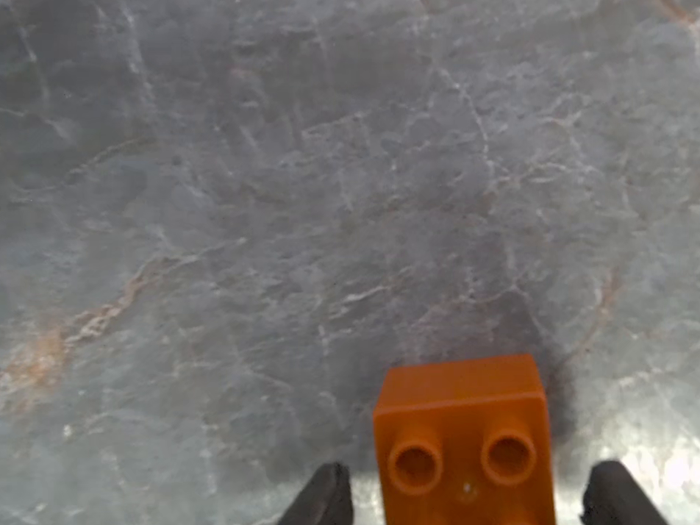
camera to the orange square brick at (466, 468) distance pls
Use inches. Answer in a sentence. The orange square brick at (466, 468) is at a depth of 3.5in.
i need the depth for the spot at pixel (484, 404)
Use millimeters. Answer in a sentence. Looking through the camera, the spot at pixel (484, 404) is about 88mm away.
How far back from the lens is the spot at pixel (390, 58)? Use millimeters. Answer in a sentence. In camera coordinates, the spot at pixel (390, 58) has a depth of 99mm.
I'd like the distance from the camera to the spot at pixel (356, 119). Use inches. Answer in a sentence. The spot at pixel (356, 119) lies at roughly 4.1in from the camera.
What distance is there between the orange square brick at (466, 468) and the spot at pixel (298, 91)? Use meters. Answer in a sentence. Measured point to point, the orange square brick at (466, 468) and the spot at pixel (298, 91) are 0.076m apart.
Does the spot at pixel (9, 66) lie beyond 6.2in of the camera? no
